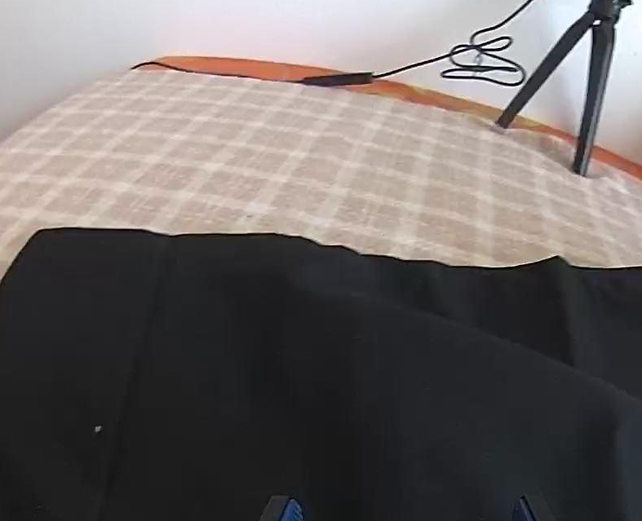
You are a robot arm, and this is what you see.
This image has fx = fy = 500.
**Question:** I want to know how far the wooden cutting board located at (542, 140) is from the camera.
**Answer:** There isn't a wooden cutting board in this view.

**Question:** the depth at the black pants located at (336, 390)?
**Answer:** I'd estimate 7.5 inches.

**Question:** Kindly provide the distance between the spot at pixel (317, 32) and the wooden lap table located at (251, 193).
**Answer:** I don't see any wooden lap table in this image.

